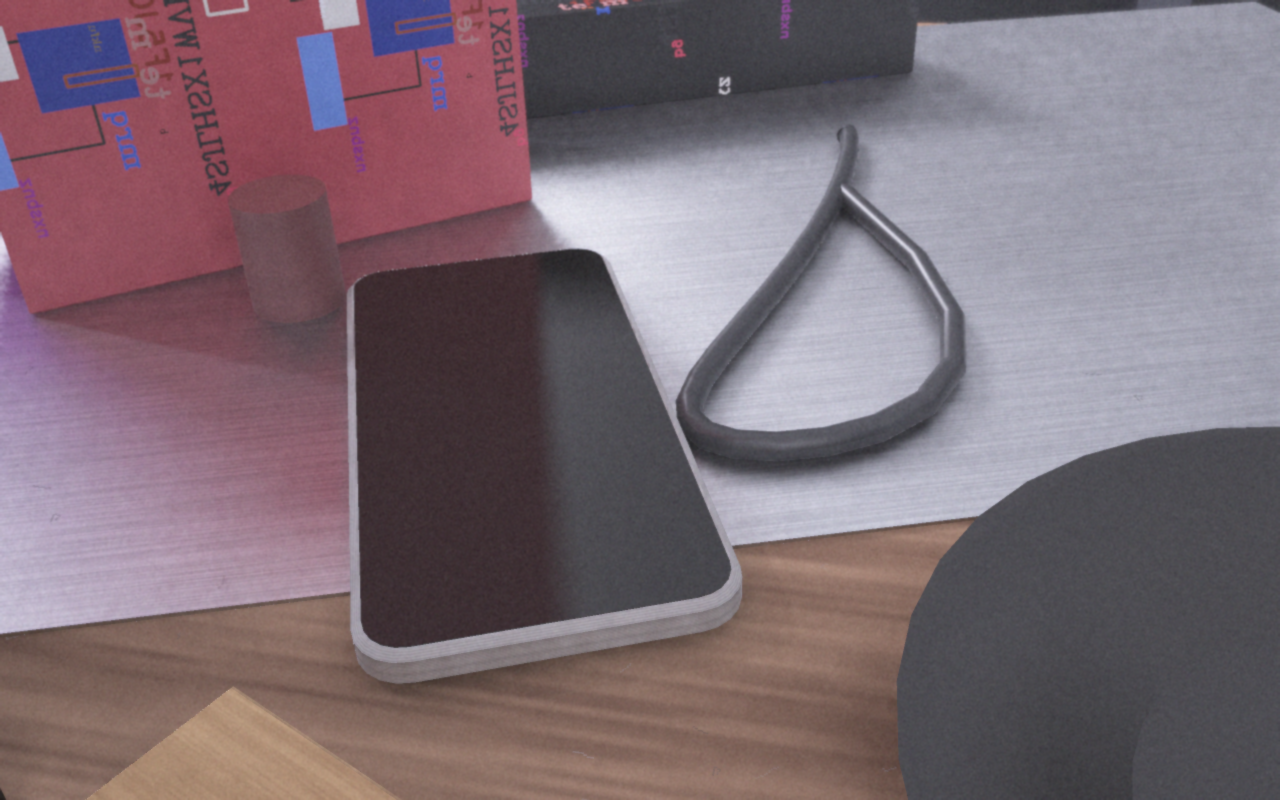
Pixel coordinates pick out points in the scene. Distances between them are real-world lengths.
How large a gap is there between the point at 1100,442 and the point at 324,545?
16.6 cm

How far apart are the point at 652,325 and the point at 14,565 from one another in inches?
6.10

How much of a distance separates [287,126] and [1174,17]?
0.396m

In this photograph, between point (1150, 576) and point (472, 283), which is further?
point (472, 283)

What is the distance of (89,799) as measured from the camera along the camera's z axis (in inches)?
5.42

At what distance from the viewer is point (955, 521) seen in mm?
236

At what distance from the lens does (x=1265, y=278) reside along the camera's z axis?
315 mm

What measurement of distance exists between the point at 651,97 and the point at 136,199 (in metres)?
0.197

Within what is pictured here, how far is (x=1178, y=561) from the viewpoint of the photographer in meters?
0.208

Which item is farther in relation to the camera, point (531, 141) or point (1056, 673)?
point (531, 141)

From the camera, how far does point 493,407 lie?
25.9 centimetres

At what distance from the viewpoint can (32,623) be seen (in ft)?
0.714

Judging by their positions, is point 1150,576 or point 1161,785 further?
point 1150,576

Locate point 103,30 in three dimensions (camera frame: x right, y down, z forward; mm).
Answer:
(-133, -92, 291)

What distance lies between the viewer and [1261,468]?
21.8cm

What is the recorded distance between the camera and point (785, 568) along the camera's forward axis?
8.90 inches

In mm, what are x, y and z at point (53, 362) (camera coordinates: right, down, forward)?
(-148, -9, 296)
